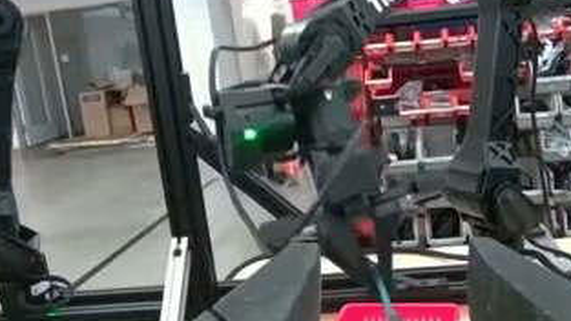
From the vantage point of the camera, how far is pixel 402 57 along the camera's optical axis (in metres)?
2.294

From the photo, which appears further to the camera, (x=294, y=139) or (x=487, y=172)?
(x=487, y=172)

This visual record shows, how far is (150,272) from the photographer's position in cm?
319.6

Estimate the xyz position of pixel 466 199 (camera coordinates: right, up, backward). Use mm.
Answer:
(201, -44, -641)

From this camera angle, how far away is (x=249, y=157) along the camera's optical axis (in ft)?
1.807

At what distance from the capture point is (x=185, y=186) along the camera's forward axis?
680mm

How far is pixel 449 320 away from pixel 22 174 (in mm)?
5354

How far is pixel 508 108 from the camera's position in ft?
2.064

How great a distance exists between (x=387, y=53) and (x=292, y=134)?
6.039 ft

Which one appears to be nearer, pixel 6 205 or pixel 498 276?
pixel 498 276

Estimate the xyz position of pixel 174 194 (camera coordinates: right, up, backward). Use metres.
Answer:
(-0.124, -0.038, -0.683)

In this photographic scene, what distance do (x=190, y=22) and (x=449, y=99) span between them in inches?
136.91

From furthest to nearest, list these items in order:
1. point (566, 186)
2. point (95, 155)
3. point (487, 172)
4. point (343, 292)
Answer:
point (95, 155) > point (566, 186) > point (343, 292) > point (487, 172)

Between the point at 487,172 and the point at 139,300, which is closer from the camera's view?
the point at 487,172

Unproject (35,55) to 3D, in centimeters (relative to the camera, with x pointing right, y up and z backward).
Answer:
(-219.5, 92.9, -540.5)

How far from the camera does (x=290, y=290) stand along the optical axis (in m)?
0.081

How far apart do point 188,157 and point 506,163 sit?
353mm

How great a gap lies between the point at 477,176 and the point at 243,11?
477.5 centimetres

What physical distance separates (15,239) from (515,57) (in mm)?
627

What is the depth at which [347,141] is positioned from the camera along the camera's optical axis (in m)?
0.540

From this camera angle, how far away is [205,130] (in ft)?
2.241

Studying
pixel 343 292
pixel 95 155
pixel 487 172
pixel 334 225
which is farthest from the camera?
pixel 95 155

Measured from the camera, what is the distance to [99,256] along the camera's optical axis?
3404 mm
